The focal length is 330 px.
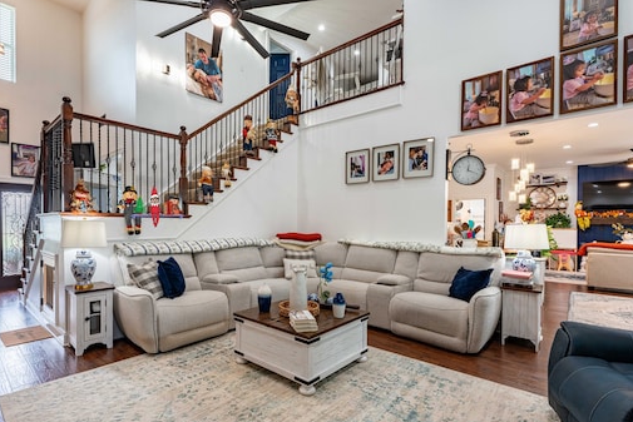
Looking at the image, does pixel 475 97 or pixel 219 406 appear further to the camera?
pixel 475 97

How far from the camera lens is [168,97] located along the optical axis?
20.0ft

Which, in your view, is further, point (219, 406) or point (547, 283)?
point (547, 283)

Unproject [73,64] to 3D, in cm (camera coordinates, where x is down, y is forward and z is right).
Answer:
(-319, 698, -535)

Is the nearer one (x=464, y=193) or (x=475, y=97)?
(x=475, y=97)

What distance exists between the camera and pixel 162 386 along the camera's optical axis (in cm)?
243

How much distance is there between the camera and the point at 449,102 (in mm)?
4674

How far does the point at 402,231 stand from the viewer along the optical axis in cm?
499

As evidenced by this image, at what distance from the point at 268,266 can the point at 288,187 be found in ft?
5.67

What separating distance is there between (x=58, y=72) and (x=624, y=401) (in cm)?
945

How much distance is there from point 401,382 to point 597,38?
411 centimetres

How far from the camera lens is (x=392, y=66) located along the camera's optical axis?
698 cm

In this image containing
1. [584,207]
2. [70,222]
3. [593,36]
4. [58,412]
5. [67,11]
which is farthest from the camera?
[584,207]

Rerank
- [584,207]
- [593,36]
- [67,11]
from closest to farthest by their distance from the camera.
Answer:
[593,36]
[67,11]
[584,207]

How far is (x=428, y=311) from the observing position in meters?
3.43

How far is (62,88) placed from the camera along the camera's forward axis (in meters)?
6.73

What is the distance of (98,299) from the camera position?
3131mm

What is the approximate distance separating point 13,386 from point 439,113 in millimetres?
5492

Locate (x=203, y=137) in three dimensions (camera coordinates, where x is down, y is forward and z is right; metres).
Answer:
(-1.49, 6.60, -2.33)

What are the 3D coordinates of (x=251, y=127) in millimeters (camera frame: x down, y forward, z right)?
(-1442, 5683, -1158)

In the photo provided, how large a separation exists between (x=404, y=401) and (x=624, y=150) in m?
7.12

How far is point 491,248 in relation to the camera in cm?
409

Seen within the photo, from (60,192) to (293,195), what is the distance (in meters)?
3.67
